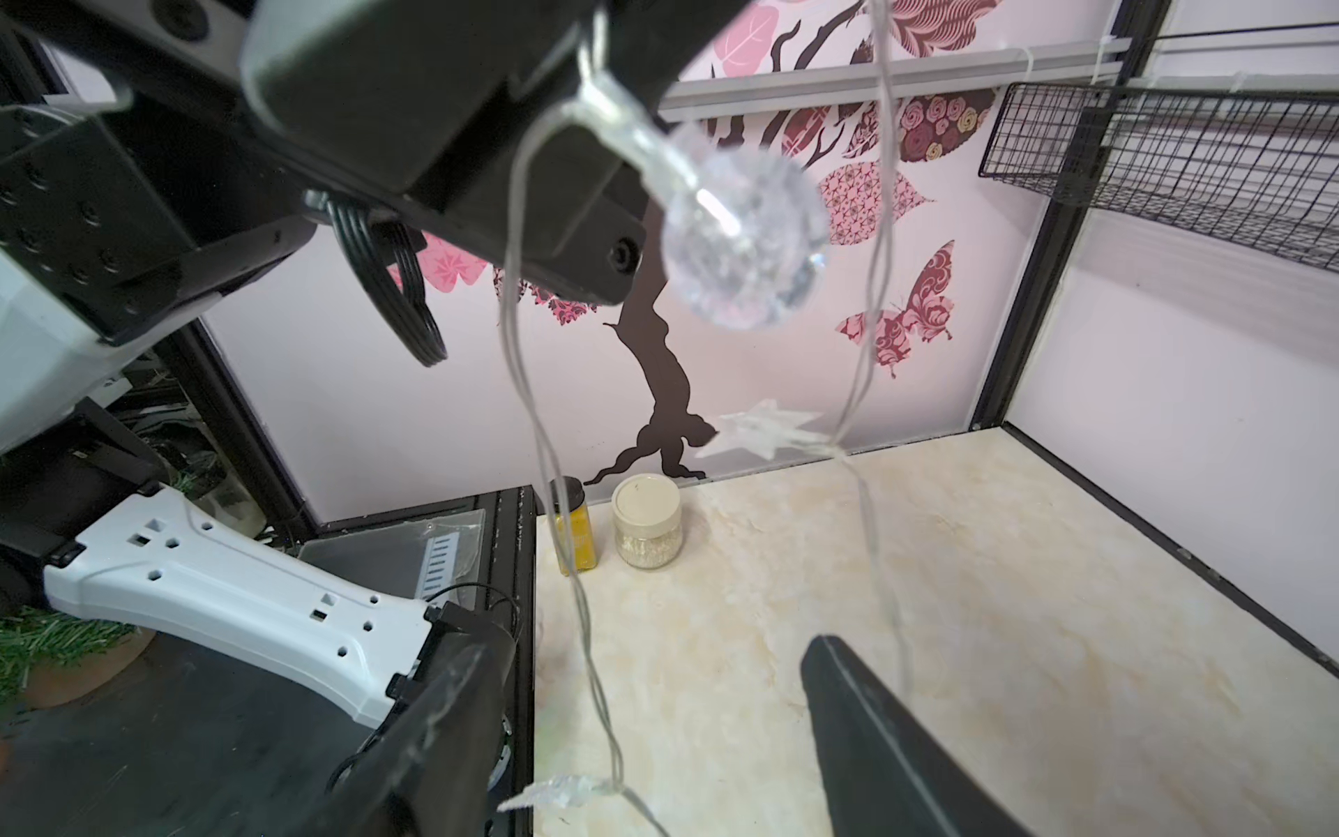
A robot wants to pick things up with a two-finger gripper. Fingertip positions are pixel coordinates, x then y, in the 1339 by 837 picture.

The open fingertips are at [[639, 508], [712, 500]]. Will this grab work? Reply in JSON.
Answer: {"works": false, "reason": "finger_hits_object"}

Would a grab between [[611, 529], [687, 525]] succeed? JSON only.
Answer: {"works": true}

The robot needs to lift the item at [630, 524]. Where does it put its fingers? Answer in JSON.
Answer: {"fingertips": [[612, 526], [686, 524]]}

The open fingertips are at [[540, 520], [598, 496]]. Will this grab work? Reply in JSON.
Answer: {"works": true}

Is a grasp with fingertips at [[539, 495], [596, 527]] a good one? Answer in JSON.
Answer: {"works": true}

